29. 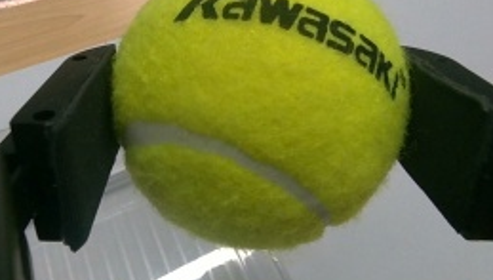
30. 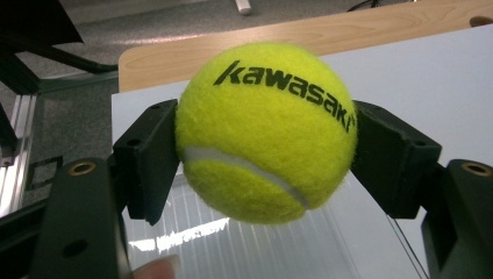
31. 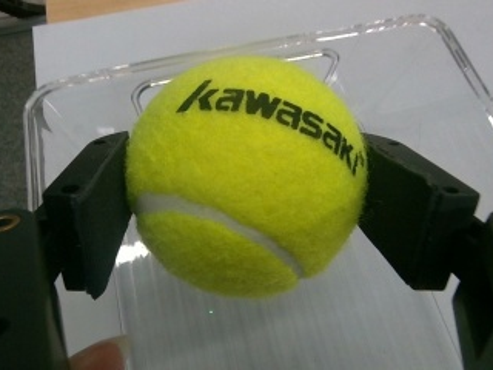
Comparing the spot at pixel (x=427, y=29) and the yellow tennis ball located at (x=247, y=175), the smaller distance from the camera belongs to the yellow tennis ball located at (x=247, y=175).
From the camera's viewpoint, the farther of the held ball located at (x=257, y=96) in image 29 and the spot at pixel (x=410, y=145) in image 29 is the spot at pixel (x=410, y=145) in image 29.
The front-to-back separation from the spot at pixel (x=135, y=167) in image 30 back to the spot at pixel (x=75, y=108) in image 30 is 100.7 cm.
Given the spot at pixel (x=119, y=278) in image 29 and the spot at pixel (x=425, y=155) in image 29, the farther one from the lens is the spot at pixel (x=119, y=278) in image 29.
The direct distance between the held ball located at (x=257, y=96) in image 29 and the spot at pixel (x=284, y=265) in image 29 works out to 18.1 cm.
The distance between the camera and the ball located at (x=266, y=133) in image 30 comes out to 7.6 cm.
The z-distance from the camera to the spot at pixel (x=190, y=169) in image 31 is 7.8 cm.
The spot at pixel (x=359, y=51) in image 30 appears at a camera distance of 32.4 cm.
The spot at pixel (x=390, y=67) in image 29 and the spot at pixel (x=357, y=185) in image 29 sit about 2.6 cm from each other.
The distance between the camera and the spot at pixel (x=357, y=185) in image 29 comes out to 8.5 cm.
